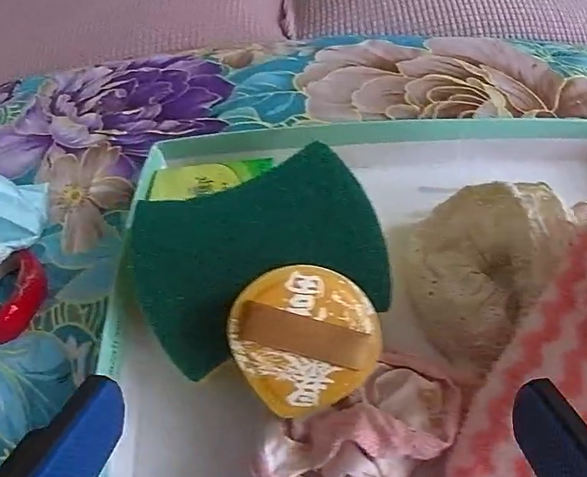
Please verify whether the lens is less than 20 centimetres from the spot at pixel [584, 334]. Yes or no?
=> Yes
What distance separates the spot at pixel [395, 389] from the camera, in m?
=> From where the picture was taken, the spot at pixel [395, 389] is about 0.162 metres away.
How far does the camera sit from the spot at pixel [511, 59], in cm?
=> The distance from the camera to the spot at pixel [511, 59] is 31.6 centimetres.
